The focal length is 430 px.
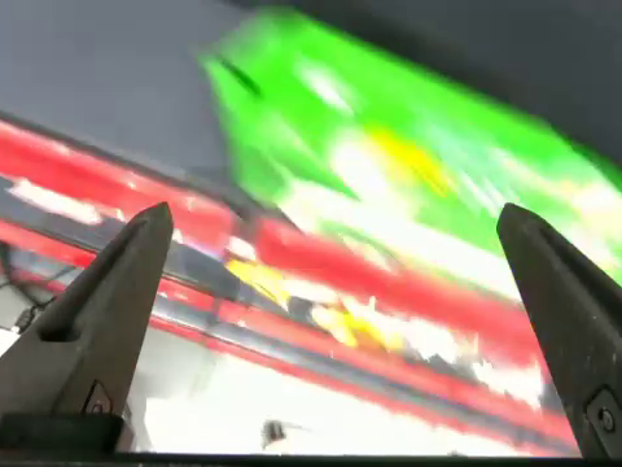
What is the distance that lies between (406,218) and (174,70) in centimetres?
19.5

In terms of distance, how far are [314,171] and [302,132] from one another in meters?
0.016

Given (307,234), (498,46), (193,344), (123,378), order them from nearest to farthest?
(123,378) < (307,234) < (498,46) < (193,344)

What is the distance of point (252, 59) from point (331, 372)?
3.047 feet

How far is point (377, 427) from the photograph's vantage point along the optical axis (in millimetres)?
1137

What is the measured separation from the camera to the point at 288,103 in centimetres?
17.2

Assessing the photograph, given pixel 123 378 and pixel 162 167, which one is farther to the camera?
pixel 162 167

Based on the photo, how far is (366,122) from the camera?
0.180 meters

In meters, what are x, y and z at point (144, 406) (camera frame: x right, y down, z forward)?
(-0.420, 0.434, 1.052)

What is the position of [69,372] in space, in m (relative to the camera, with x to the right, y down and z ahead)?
(-0.042, 0.024, 0.072)

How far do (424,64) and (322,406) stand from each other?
98.0cm

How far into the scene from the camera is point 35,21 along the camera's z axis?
26.8 centimetres

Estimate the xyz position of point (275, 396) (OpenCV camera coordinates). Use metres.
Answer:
(-0.096, 0.422, 1.102)

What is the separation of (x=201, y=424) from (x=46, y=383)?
1.127 meters

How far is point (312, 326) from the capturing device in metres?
0.670

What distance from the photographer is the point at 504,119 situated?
0.652 feet

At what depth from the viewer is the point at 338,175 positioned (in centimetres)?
17.2

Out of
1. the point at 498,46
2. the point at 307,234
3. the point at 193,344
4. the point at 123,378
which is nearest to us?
the point at 123,378

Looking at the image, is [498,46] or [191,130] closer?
[191,130]

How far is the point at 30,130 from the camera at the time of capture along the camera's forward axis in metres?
0.249

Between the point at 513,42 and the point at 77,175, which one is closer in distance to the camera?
the point at 77,175

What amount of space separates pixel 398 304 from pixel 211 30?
0.230 m

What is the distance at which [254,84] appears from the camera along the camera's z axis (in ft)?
0.564
